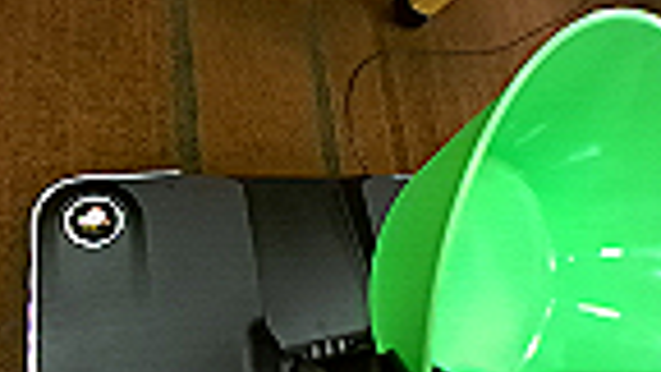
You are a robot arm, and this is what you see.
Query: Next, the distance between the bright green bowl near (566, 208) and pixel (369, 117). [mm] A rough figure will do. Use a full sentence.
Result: The distance separating the bright green bowl near (566, 208) and pixel (369, 117) is roughly 910 mm.
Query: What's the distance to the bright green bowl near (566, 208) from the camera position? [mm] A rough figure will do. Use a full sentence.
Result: Relative to the camera, the bright green bowl near (566, 208) sits at a depth of 185 mm.
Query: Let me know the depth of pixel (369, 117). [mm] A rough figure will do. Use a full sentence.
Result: Pixel (369, 117) is at a depth of 1075 mm.
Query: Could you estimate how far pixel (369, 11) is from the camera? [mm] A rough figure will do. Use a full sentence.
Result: From the lens, pixel (369, 11) is about 1166 mm away.
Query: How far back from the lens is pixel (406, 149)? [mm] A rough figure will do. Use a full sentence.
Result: The distance from the camera to pixel (406, 149) is 1118 mm.
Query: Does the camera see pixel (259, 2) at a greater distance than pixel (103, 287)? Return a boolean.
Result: true
